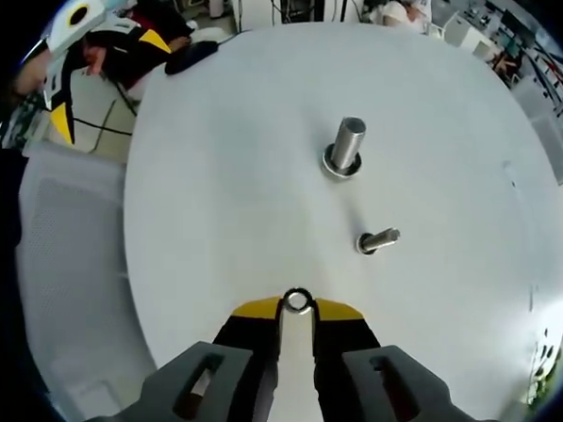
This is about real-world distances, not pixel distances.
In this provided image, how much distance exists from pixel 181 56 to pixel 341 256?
0.395 m

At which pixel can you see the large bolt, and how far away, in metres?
(345,146), 0.135 metres

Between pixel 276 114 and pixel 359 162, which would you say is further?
pixel 276 114

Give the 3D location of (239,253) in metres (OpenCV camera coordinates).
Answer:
(-0.037, 0.037, 0.168)

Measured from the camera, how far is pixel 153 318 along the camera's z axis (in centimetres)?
15.6

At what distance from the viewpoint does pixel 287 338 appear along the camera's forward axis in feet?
0.472

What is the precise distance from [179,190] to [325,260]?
16.1 centimetres

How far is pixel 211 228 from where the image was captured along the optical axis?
0.177 m

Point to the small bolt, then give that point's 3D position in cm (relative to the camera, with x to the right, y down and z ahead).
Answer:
[378, 240], at (6.5, 2.0, 12.2)

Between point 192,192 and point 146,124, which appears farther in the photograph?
point 146,124

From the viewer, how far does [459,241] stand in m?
0.150

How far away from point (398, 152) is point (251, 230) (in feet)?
0.570

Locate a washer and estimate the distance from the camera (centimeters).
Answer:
(298, 300), 12.0 centimeters

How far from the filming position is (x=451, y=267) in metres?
0.144

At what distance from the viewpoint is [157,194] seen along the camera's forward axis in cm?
19.4

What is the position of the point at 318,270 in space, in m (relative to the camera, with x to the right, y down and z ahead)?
(0.030, 0.050, 0.159)

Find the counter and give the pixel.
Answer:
(217, 171)

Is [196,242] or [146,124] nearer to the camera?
[196,242]

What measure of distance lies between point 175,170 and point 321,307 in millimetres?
199

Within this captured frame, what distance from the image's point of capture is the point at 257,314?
3.25 inches

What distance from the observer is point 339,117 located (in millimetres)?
202
